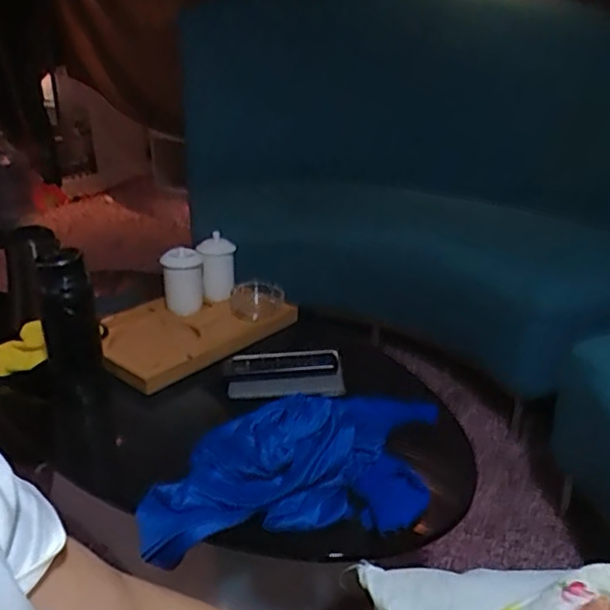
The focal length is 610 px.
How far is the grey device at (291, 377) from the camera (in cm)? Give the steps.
Opposite edges: (224, 376), (342, 371)
Physical size: about 18.9 cm
Apparent size = sqrt((342 - 224)^2 + (376 - 371)^2) = 118 px
Distance = focal length * physical size / apparent size = 610 * 18.9 / 118 = 97.7 cm
